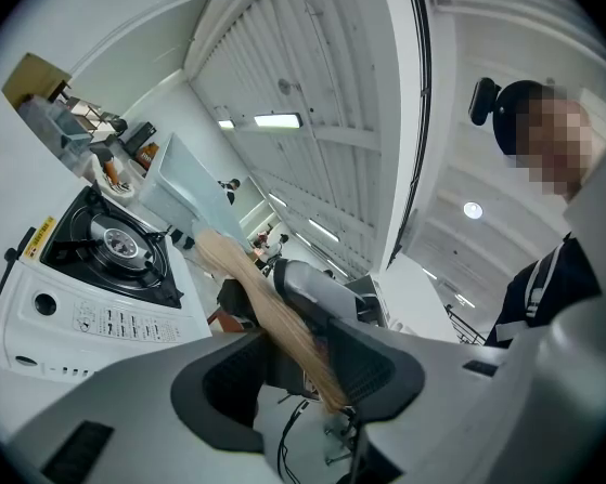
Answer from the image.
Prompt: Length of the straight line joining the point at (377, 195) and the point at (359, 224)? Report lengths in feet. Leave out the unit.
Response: 3.8

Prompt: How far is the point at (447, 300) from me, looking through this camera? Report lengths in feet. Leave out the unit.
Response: 16.4

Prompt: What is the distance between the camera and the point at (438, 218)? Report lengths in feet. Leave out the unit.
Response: 14.9

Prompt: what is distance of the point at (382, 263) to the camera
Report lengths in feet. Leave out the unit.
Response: 11.7

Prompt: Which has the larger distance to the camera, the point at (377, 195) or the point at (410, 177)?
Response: point at (377, 195)

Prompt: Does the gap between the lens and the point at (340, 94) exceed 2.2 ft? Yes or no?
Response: Yes.

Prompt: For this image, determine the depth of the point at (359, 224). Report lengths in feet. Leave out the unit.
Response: 11.3

